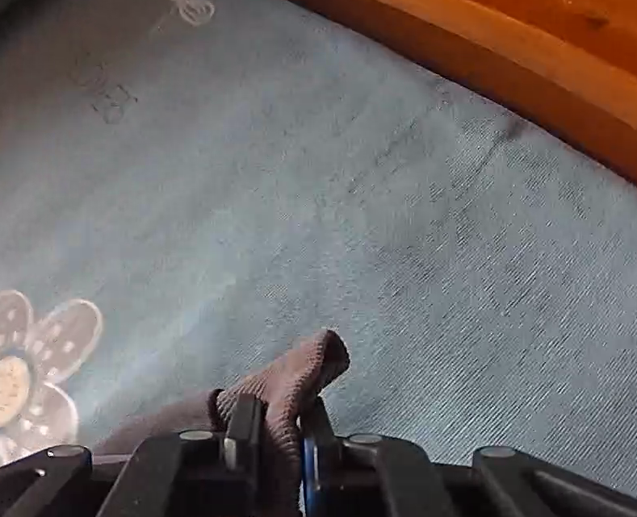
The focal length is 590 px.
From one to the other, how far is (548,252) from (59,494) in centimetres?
22.3

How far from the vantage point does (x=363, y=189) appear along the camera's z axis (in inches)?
11.58

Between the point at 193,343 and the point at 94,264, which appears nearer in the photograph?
the point at 193,343

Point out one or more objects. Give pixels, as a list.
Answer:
- sleeve cuff (301, 371)

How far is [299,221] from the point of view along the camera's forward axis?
297mm

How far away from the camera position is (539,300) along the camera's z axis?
23.9 cm

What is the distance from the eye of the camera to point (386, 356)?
246mm

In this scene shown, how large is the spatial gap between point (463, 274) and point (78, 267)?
222 mm

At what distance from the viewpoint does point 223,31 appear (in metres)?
0.41

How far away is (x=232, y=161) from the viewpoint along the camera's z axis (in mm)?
337

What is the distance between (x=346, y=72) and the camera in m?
0.34

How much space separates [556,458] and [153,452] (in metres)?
0.17

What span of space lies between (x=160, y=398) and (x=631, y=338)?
209 millimetres

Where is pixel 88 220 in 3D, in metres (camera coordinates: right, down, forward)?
(-0.143, -0.024, 0.357)

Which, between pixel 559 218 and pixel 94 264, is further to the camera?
pixel 94 264

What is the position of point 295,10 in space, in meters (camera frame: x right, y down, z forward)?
(-0.014, -0.172, 0.392)

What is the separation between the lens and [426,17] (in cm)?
27.1
